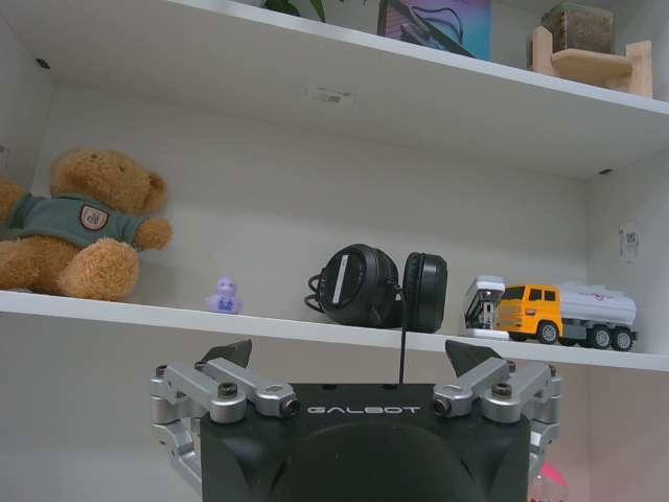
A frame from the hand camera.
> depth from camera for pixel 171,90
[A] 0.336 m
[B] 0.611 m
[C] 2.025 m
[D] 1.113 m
[B]
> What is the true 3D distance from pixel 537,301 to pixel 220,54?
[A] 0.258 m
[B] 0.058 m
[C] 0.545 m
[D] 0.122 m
[C]
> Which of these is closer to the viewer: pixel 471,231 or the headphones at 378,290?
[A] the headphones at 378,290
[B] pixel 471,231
[A]
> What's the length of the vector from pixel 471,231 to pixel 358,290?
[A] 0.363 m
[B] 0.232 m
[A]
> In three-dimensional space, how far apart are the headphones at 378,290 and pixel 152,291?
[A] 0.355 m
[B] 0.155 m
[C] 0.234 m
[A]
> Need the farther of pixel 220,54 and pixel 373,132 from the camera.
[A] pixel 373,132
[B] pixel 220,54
[A]
